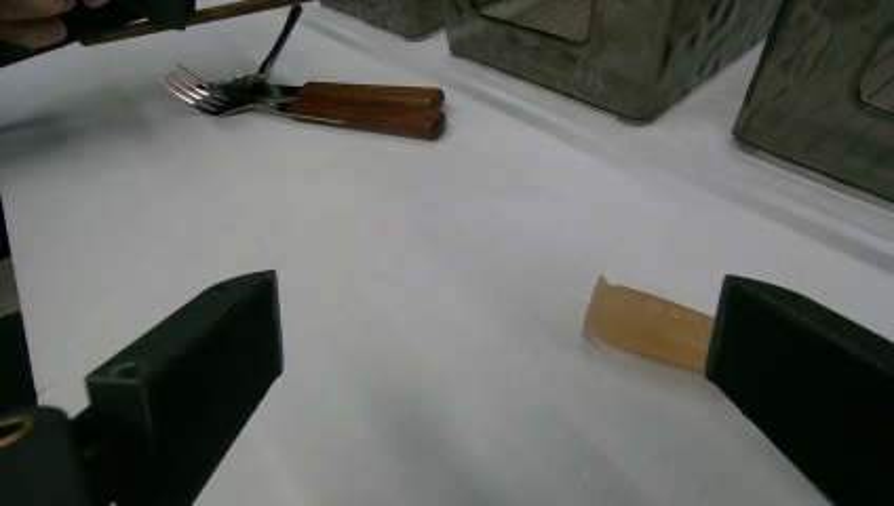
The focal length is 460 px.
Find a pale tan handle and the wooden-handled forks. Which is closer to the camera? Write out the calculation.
Pale tan handle: pixel (646, 321), depth ~ 13.9 cm
Wooden-handled forks: pixel (348, 102), depth ~ 26.0 cm
Comparison: 13.9 < 26.0
Closer: pale tan handle
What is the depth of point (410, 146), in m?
0.24
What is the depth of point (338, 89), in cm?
26.8
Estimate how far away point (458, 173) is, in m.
0.22
